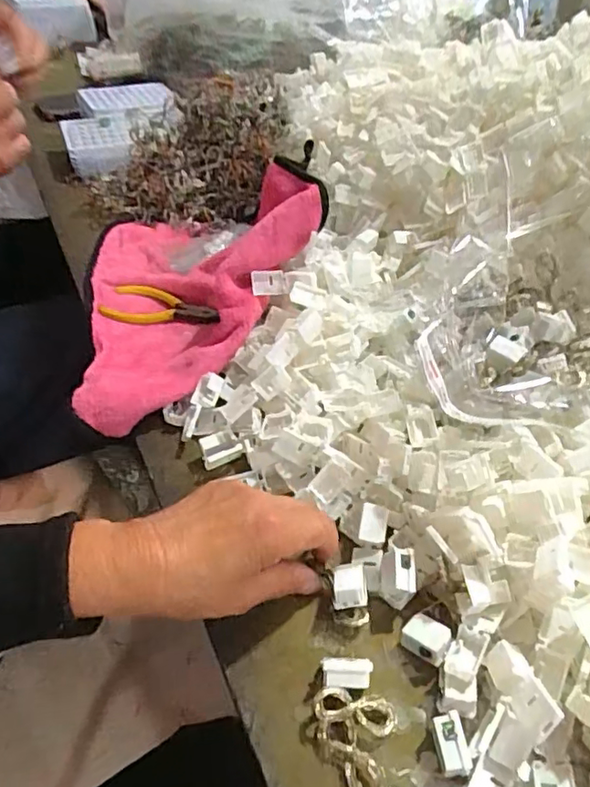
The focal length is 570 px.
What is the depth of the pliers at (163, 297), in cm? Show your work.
Opposite edges: (97, 309), (215, 310)
Physical span parallel to the image plane ≈ 11.1 cm
Span in pixels = √((215 - 97)² + (310 - 309)²) = 118 px
Distance from the camera = focal length × physical span / span in pixels = 570 × 11.1 / 118 = 53.6 cm
